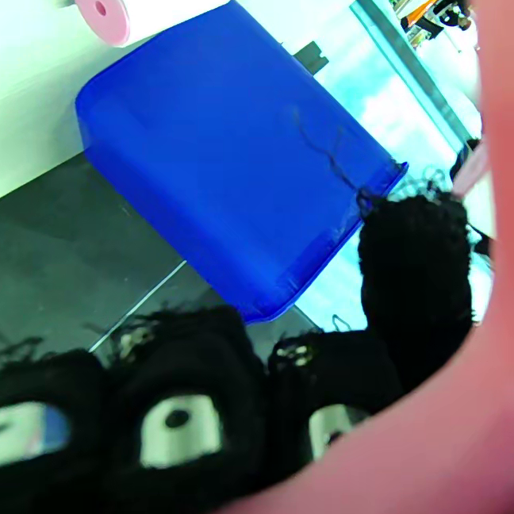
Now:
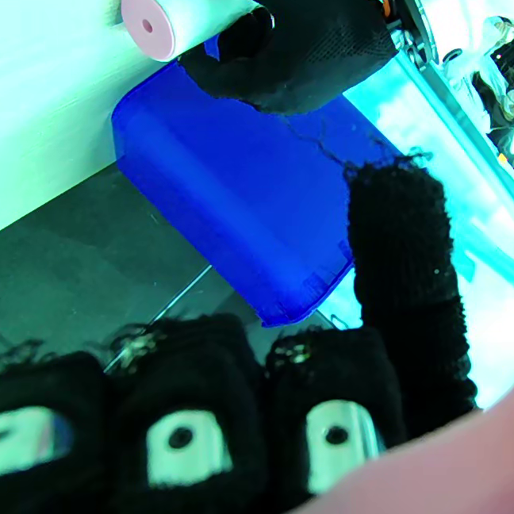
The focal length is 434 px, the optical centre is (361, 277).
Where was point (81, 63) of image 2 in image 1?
[32, 46]
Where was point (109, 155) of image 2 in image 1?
[75, 146]
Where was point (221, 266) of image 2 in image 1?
[197, 263]
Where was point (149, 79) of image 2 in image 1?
[111, 67]
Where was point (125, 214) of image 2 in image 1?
[95, 207]
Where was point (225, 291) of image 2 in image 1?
[201, 287]
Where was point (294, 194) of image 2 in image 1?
[268, 188]
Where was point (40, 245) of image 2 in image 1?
[3, 239]
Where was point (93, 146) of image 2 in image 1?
[54, 135]
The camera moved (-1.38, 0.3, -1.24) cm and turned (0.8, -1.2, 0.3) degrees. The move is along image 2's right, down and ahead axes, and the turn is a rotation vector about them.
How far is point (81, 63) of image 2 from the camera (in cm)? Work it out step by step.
In image 1: (32, 46)
Lens distortion: small
With the camera's turn undone = (32, 46) rotated by (-0.8, 1.2, -0.3) degrees = (47, 59)
Parallax in x = 47 - 81 = -34 px
Pixels from centre = 47 - 361 = -314 px
Depth = (focal length * move right - pixels from centre * move ahead) / parallax = (434 * (-1.38) - (-314) * (-1.24)) / (-34) = (-598.92 - 389.36) / (-34) = -988.28 / (-34) = 29.1 cm
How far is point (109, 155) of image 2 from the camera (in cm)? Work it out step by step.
In image 1: (75, 146)
Lens distortion: small
With the camera's turn undone = (75, 146) rotated by (-0.8, 1.2, -0.3) degrees = (88, 156)
Parallax in x = 88 - 109 = -21 px
Pixels from centre = 88 - 361 = -273 px
Depth = (focal length * move right - pixels from centre * move ahead) / parallax = (434 * (-1.38) - (-273) * (-1.24)) / (-21) = (-598.92 - 338.52) / (-21) = -937.44 / (-21) = 44.6 cm
